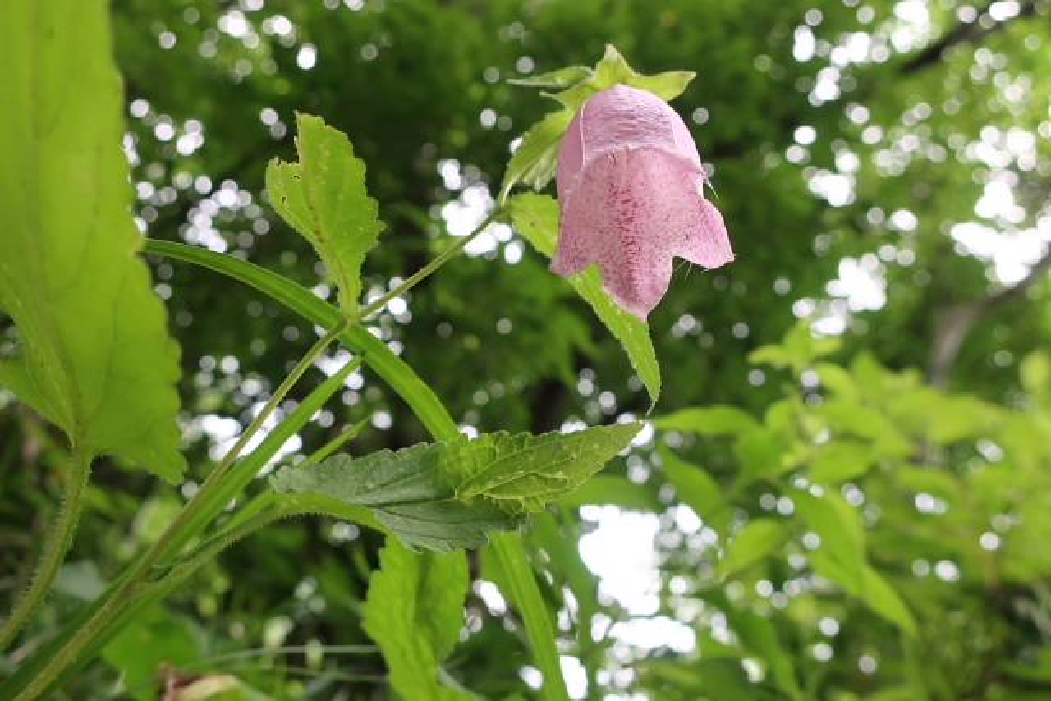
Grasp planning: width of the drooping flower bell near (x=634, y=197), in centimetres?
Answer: 2.9 cm.
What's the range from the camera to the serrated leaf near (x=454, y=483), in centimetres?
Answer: 18.3 cm.
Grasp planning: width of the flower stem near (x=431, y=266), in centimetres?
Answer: 0.2 cm.
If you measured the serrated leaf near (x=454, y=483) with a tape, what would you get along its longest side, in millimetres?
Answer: 65 mm.
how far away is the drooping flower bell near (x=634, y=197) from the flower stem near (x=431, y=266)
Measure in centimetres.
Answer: 4.4 cm.
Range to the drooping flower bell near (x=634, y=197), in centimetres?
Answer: 20.4 cm.
